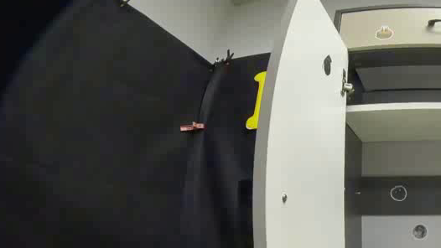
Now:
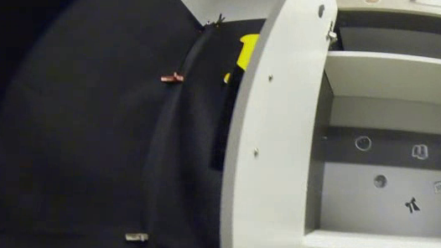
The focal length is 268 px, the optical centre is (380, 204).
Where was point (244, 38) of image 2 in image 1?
[258, 77]
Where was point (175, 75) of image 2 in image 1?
[194, 124]
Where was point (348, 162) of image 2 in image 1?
[385, 214]
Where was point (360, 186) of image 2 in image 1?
[399, 238]
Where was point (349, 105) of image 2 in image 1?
[378, 152]
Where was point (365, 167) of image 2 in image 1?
[403, 218]
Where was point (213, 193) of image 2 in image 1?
[252, 242]
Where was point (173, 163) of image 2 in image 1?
[208, 214]
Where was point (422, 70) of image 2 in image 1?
out of view
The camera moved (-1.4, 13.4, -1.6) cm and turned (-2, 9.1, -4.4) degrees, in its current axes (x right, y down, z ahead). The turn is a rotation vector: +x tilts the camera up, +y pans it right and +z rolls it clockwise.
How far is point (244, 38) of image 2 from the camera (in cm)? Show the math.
Match in image 1: (258, 77)
Lens distortion: too large to triangulate
Estimated depth: about 87.0 cm
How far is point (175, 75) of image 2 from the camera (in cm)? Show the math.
Match in image 1: (194, 124)
Lens distortion: too large to triangulate
Estimated depth: about 72.5 cm
